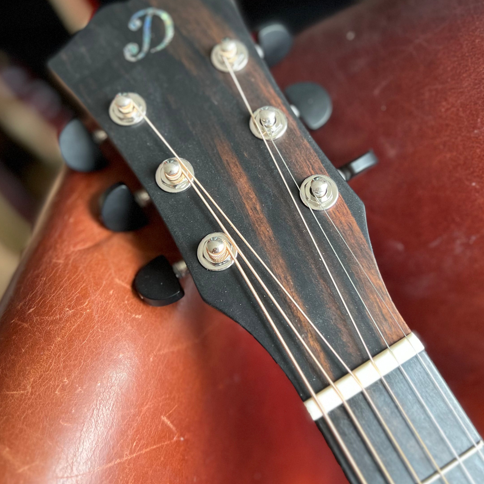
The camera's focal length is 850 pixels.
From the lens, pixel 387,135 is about 31.5 cm away.
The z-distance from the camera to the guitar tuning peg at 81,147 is 30.9 cm.
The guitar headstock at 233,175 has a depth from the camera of 29.4 cm.
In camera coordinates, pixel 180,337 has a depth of 29.5 cm.
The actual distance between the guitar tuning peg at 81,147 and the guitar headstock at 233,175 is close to 5.8 cm.
